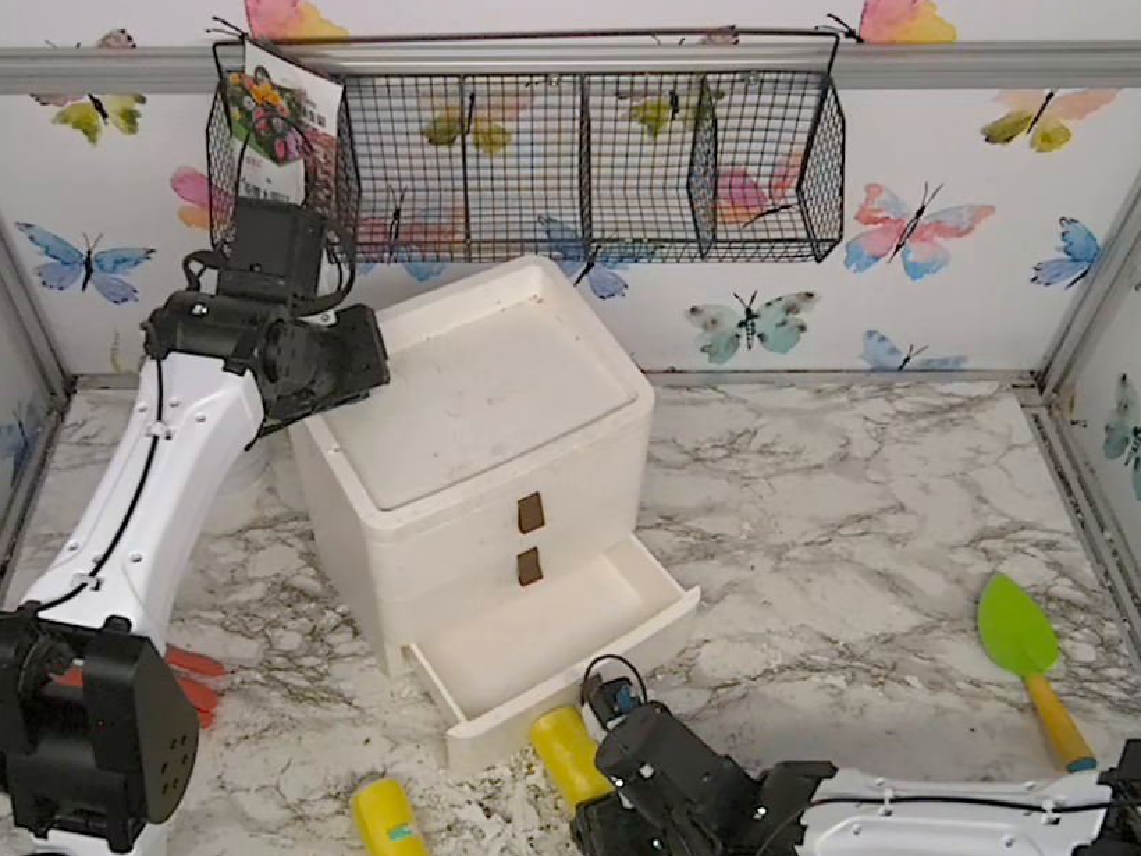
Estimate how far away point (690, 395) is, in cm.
122.4
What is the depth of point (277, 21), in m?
0.944
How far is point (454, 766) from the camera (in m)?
0.922
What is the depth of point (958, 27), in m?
0.949
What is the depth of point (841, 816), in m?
0.604
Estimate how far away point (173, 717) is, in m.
0.544
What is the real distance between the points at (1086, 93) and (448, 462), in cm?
71.1
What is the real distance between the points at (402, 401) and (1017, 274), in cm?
73.0
